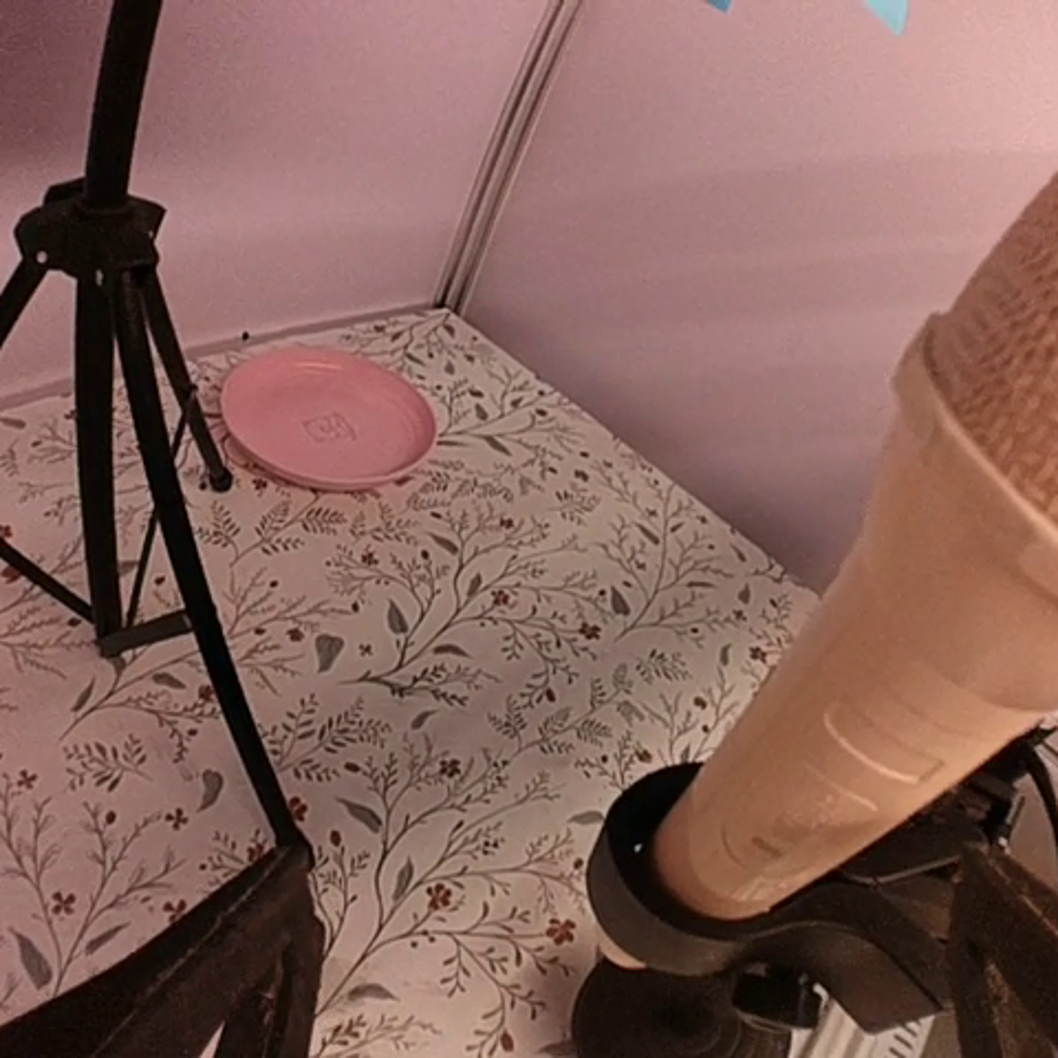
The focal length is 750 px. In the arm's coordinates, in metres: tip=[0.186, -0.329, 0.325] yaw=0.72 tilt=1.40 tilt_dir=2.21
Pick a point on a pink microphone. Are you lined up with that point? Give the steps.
Pink microphone: at (968, 574)
Where the gripper would land, going straight down: (633, 900)
Error right in the picture ≈ 0.007 m
Error up in the picture ≈ 0.006 m
Picture right, in the arm's axes = (cos(yaw), sin(yaw)) = (cos(0.72), sin(0.72)) = (0.752, 0.659)
Picture up, in the arm's axes = (-sin(yaw), cos(yaw)) = (-0.659, 0.752)
Move = error right × picture right + error up × picture up = 0.007 × (0.752, 0.659) + 0.006 × (-0.659, 0.752) = (0.001, 0.009) m
Goal = tip + move = (0.186, -0.329) + (0.001, 0.009) = (0.187, -0.320) m
Distance to move = √(0.001² + 0.009²) = 0.009 m
Lined up (within 0.02 m)? 0.009 < 0.02, so yes
